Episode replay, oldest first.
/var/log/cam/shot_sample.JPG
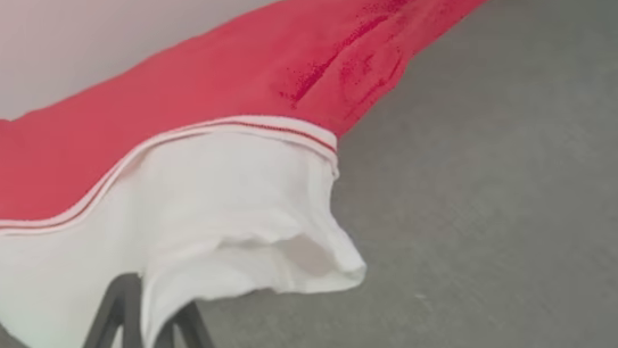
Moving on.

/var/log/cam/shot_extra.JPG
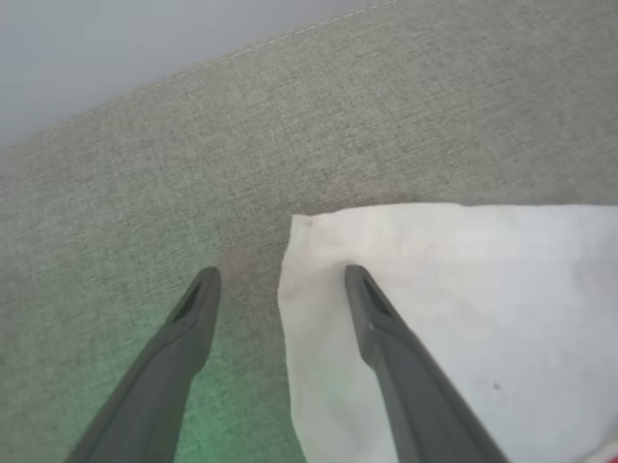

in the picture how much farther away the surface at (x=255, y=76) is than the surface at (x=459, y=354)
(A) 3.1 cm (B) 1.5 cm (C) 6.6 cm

(A)

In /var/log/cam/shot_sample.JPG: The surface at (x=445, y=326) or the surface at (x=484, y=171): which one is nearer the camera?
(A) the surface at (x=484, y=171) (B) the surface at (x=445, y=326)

(B)

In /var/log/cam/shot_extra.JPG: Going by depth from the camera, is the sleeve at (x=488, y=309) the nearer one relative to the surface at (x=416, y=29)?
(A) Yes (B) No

(A)

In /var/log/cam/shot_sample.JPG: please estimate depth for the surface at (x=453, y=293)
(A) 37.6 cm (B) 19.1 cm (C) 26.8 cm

(C)

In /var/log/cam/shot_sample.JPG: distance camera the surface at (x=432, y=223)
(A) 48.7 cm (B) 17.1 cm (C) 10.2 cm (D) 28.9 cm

(D)

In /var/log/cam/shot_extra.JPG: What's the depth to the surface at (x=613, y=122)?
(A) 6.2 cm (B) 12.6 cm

(B)

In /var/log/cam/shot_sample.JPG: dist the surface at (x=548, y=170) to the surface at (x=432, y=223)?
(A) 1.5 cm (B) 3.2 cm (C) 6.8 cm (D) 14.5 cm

(C)

